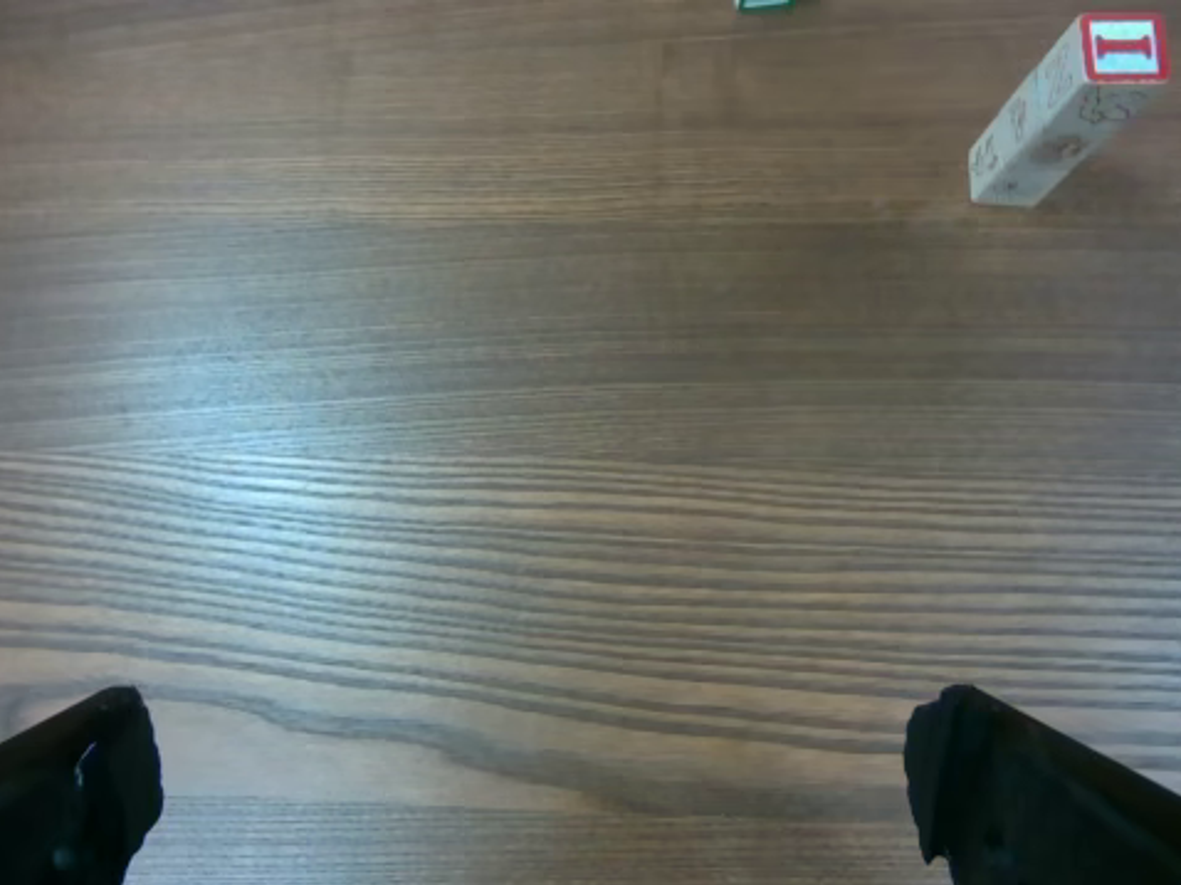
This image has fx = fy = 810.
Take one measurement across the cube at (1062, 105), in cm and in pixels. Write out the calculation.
True span ~ 4.0 cm
Edges: (1030, 73), (1100, 143)
Span in pixels = sqrt((1100 - 1030)**2 + (143 - 73)**2) = 99 px
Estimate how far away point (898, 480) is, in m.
0.356
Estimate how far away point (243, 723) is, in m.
0.356
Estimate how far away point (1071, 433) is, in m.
0.355
